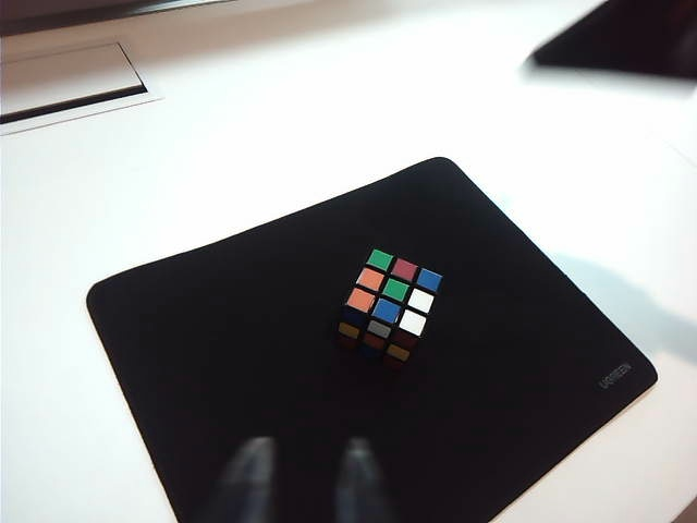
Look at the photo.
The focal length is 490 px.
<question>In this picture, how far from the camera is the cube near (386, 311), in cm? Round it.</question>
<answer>about 33 centimetres</answer>
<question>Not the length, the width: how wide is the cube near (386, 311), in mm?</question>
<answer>about 56 millimetres</answer>
